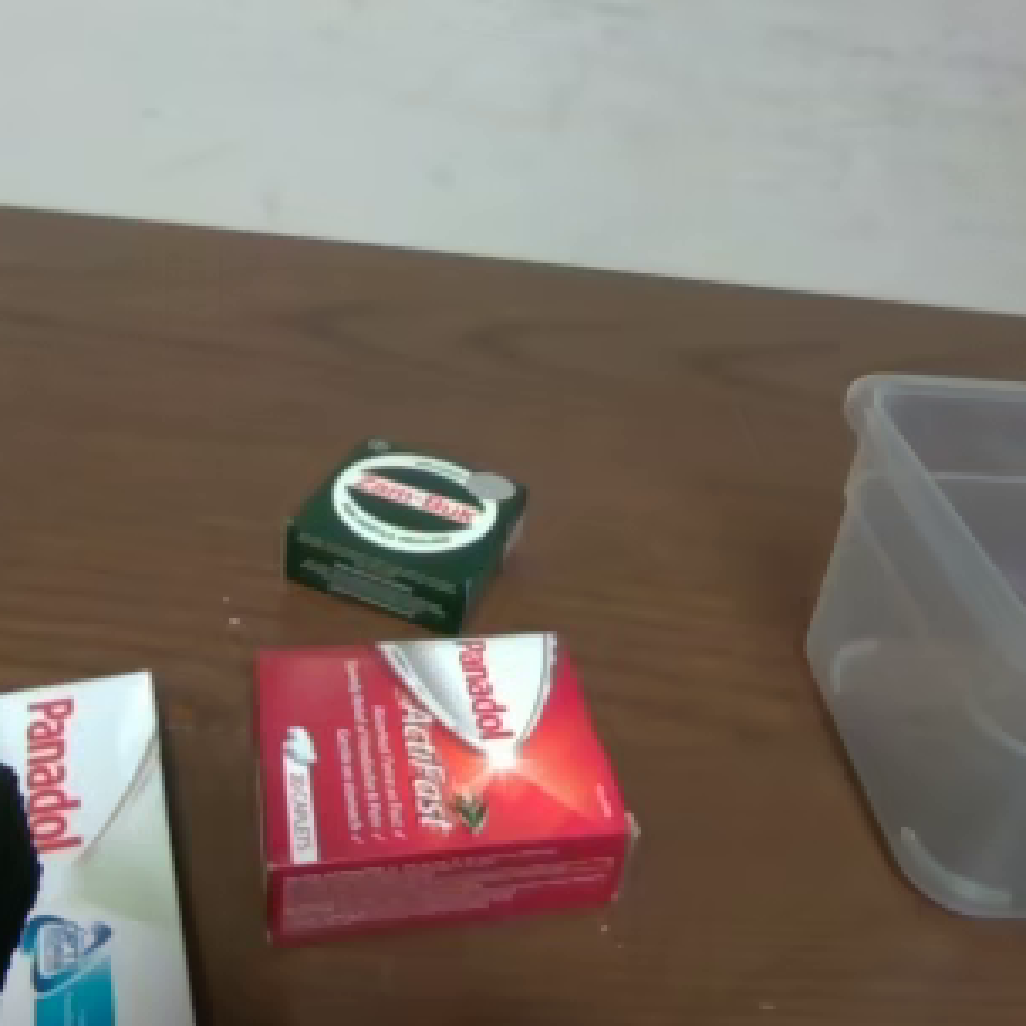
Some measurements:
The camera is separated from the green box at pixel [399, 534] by 358 millimeters.
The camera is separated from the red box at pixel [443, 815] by 261 millimeters.
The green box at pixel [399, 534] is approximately 68 millimeters in width.
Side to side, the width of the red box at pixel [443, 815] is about 86 millimeters.
